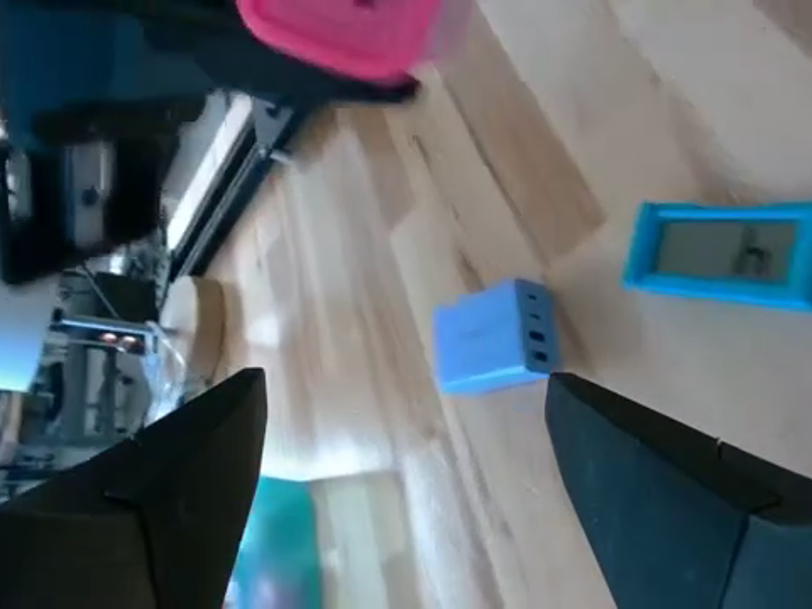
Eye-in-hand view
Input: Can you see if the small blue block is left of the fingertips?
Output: No.
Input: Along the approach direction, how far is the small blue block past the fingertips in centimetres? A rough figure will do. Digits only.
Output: 14
